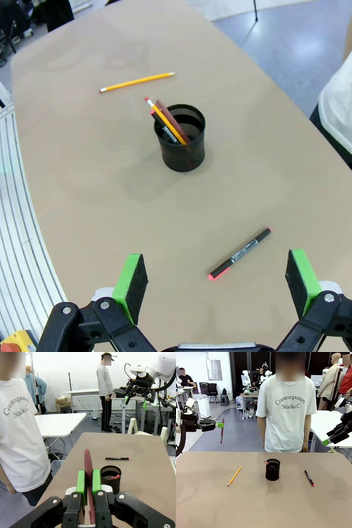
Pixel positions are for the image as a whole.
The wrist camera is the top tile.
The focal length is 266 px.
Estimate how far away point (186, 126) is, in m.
0.474
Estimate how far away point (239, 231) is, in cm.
45.3
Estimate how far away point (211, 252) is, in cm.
43.7
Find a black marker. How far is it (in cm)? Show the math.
Position in the image: (241, 254)
Edge pixels: (209, 278), (270, 230)
Apparent size = √((270 - 209)² + (278 - 230)²) = 78 px
Real size ≈ 13.2 cm
Depth = focal length × real size / apparent size = 266 × 13.2 / 78 = 45.0 cm
